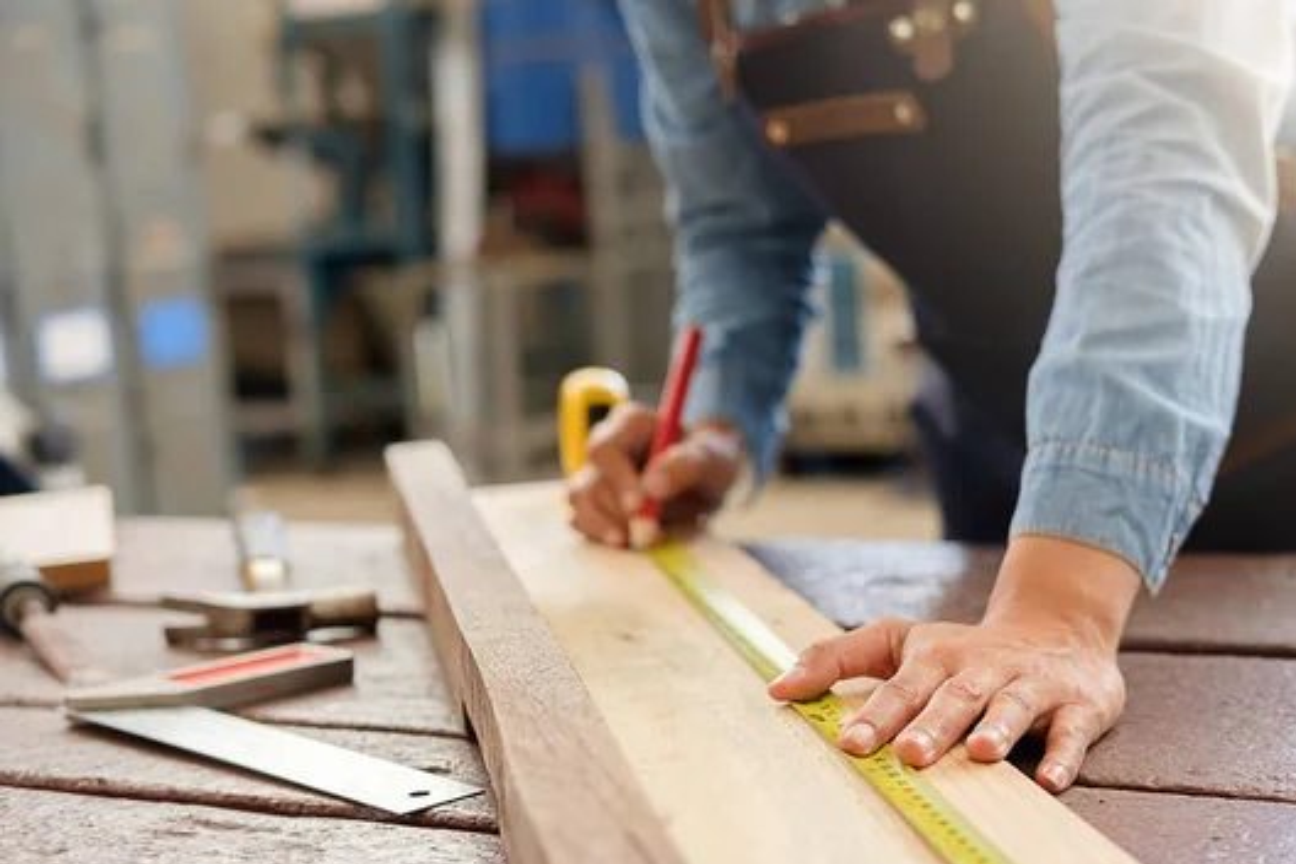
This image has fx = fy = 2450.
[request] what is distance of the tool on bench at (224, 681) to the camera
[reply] Approximately 1.40 m.
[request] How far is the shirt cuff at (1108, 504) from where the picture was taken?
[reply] Depth: 1.34 m.
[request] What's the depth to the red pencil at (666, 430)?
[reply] About 1.78 m from the camera.
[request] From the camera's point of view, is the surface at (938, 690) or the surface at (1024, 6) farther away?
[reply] The surface at (1024, 6) is more distant.
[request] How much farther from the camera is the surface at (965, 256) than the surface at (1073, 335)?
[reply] About 0.41 m.
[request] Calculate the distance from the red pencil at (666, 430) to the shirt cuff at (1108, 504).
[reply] I'd say 0.51 m.
